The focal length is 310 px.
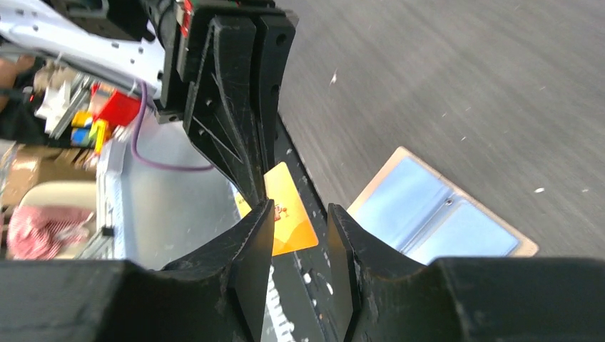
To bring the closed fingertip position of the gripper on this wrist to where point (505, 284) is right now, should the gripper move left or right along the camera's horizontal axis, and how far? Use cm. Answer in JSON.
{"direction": "right", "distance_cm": 2.5}

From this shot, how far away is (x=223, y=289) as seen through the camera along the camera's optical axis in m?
0.06

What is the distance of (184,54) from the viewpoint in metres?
0.17

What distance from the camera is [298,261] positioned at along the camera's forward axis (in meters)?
0.39

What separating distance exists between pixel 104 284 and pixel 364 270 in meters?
0.05

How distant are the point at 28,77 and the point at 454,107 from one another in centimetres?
155.9

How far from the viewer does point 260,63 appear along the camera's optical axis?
0.18 m

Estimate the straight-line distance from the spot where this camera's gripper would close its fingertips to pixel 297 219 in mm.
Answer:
41

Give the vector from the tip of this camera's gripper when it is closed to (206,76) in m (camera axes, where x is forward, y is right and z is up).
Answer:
(0.037, -0.056, 0.075)

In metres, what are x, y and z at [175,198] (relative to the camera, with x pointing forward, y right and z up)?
(0.594, -0.249, -0.051)

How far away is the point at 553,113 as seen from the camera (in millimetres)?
272

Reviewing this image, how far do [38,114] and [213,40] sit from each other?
135.0cm

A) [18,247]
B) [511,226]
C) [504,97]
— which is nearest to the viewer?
[511,226]

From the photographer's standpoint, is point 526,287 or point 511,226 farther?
point 511,226

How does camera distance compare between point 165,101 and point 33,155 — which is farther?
point 33,155

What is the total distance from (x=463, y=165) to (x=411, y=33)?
0.18 metres

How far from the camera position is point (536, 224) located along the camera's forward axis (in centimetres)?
25.9

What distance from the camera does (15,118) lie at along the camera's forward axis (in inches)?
47.83

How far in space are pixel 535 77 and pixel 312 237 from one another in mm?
268

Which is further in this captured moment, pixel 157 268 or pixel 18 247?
pixel 18 247

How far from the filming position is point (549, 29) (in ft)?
0.95

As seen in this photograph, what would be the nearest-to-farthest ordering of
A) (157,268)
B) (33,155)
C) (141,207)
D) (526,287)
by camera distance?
(526,287)
(157,268)
(141,207)
(33,155)

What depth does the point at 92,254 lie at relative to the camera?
28.36 inches

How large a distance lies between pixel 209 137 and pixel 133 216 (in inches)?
21.96

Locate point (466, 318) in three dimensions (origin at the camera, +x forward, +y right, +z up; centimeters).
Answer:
(3.0, 1.6, -1.5)

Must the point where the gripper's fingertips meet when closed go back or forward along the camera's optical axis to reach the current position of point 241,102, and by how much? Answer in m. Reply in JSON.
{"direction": "forward", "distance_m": 0.036}

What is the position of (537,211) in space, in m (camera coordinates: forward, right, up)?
(0.261, 0.199, -0.034)
